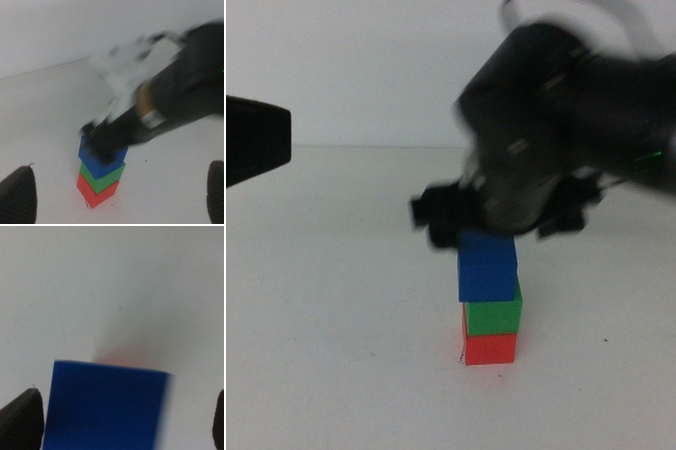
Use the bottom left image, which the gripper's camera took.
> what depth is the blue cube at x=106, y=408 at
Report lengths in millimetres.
Approximately 135 mm.
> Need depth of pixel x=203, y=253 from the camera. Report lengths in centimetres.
Maybe 28.2 cm.
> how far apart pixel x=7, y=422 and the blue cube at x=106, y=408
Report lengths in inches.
Around 2.2 in, point to point.
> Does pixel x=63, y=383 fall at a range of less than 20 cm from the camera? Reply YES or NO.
YES
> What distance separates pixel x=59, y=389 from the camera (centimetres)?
I'd say 13.4 cm.
